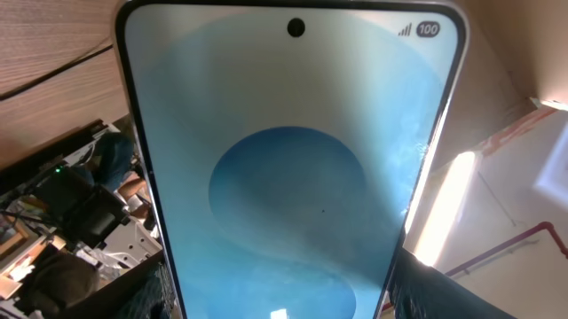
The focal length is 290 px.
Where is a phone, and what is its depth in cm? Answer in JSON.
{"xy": [290, 91], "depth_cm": 6.5}
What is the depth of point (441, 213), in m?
2.335
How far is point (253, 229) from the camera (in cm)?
8.1
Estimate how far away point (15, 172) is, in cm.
38.8
